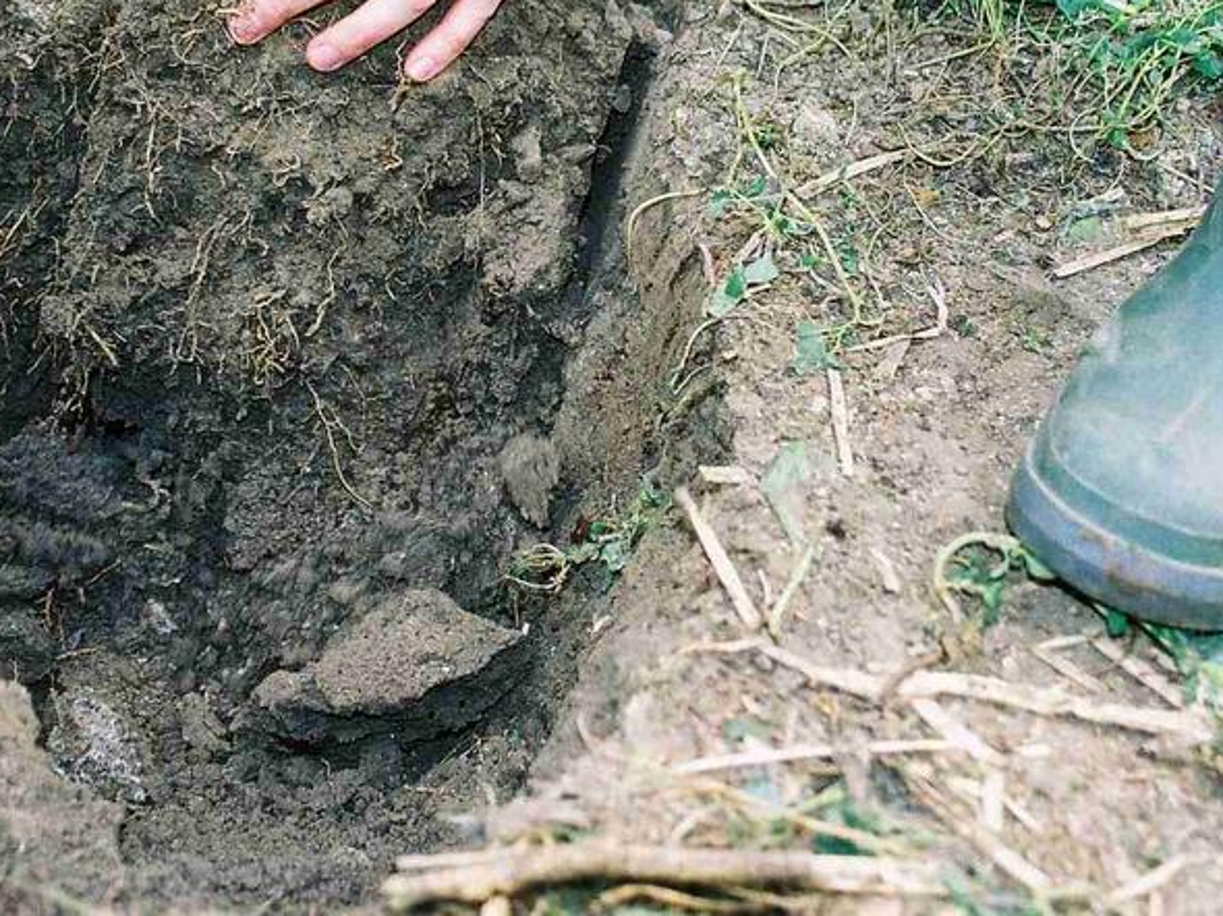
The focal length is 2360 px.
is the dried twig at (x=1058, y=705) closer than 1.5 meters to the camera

Yes

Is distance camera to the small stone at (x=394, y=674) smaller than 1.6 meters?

Yes

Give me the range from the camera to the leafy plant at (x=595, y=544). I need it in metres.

0.937

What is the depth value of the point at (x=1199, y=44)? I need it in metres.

1.022

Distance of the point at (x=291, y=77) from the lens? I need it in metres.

1.001

